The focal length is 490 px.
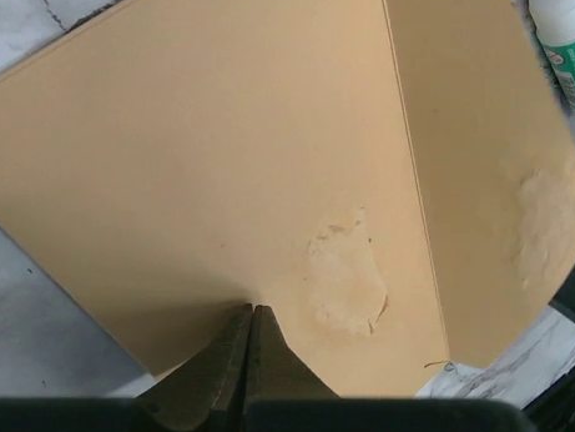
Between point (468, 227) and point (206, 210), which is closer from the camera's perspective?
point (206, 210)

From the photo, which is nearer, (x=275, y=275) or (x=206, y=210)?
(x=206, y=210)

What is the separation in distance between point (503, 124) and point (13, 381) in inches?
5.69

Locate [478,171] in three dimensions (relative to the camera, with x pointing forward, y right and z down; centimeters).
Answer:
(15.4, 5.9, -1.4)

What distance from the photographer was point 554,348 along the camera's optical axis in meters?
0.37

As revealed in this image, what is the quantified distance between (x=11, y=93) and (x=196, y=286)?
0.214ft

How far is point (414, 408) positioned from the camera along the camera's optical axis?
0.03 metres

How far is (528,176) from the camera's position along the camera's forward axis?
0.477 feet

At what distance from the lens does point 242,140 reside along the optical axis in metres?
0.12

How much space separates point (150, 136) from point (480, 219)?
0.11 m

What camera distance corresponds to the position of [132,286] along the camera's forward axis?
0.12 meters

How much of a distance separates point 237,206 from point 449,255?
98mm

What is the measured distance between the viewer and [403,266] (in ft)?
0.62

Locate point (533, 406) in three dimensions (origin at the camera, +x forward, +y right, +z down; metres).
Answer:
(0.402, 0.207, 0.160)

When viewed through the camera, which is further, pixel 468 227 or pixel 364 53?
pixel 468 227

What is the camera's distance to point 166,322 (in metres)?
0.13

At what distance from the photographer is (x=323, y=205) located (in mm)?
151

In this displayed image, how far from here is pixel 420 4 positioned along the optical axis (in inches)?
5.14

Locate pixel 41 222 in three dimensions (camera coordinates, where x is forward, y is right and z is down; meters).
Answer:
(0.103, -0.053, 0.001)

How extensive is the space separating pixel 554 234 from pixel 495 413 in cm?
14.7

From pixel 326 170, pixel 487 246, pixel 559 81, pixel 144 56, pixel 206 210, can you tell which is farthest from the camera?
pixel 559 81

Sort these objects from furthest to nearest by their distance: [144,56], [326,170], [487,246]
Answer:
[487,246] → [326,170] → [144,56]

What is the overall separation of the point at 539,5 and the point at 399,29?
6.6cm
